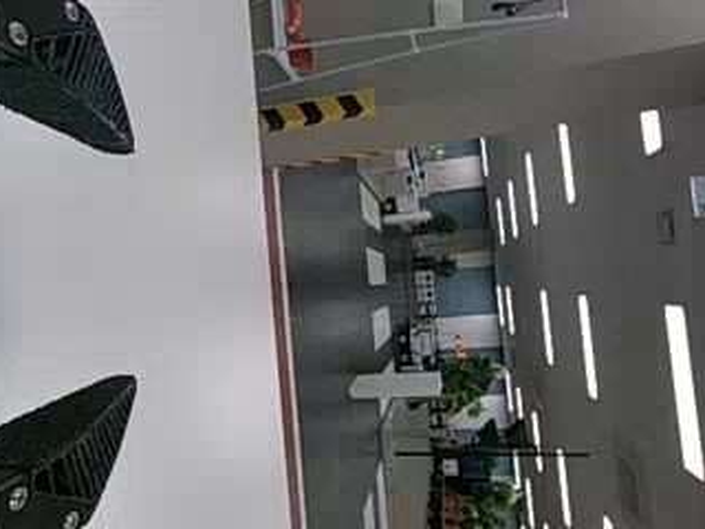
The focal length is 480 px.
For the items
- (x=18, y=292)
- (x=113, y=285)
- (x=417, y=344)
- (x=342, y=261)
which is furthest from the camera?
(x=417, y=344)

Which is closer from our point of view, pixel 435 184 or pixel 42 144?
pixel 42 144

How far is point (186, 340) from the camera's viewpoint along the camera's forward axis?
43.0 cm

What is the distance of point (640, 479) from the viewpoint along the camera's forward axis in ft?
16.02

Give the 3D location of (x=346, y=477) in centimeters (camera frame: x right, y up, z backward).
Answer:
(-6.1, -197.4, -444.2)

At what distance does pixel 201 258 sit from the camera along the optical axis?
0.47 metres

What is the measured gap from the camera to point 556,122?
9.008ft

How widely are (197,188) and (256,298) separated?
0.17 metres

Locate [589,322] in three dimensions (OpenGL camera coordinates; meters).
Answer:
(2.918, -0.723, -6.120)

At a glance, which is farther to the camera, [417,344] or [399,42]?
[417,344]

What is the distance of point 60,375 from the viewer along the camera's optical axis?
0.938ft

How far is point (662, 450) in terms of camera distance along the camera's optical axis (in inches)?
169.78

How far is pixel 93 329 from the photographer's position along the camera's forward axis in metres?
0.32

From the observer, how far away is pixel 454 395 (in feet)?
28.50

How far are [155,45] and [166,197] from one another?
14.2 centimetres

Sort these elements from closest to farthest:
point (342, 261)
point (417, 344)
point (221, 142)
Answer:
point (221, 142)
point (342, 261)
point (417, 344)

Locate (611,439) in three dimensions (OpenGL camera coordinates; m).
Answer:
(2.973, -2.023, -5.710)

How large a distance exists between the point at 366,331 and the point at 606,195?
315.8cm

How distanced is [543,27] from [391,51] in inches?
25.23

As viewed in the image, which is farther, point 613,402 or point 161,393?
point 613,402

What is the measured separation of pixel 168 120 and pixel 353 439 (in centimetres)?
483.8

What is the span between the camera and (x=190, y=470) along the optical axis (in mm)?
416

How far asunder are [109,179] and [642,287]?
4.89 meters
